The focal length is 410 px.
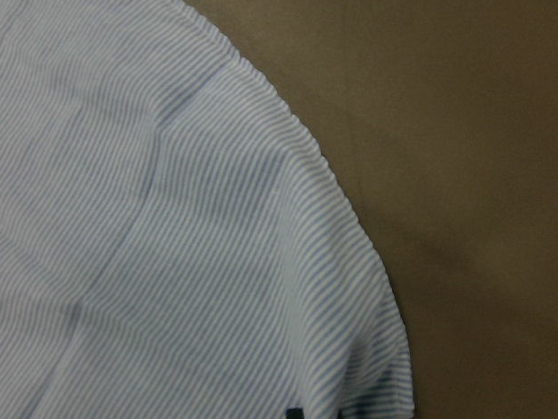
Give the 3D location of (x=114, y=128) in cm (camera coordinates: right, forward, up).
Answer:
(-7.2, 18.2, 3.5)

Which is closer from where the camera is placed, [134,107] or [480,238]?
[480,238]

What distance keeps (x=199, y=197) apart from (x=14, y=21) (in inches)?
5.14

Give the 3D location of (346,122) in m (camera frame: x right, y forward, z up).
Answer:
(0.028, 0.171, 0.036)

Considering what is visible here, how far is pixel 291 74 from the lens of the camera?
17.8cm

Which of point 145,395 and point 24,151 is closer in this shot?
point 145,395

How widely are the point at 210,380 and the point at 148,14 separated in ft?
0.524

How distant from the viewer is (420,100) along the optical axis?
0.166m

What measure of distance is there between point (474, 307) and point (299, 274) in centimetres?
6.5

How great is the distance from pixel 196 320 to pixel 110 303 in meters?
0.038

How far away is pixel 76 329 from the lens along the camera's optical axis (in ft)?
0.573

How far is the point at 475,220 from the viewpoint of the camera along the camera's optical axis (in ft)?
0.514

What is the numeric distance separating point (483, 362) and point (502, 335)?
12 millimetres

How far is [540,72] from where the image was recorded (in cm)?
15.9

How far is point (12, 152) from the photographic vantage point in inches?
7.49

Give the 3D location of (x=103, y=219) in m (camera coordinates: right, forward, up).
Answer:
(-0.076, 0.180, -0.004)

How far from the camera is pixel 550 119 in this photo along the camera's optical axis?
156 mm

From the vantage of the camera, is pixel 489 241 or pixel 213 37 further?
pixel 213 37

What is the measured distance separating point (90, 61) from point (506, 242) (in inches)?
7.44

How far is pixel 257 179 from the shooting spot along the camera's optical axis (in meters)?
0.166

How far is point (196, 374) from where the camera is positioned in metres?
0.165
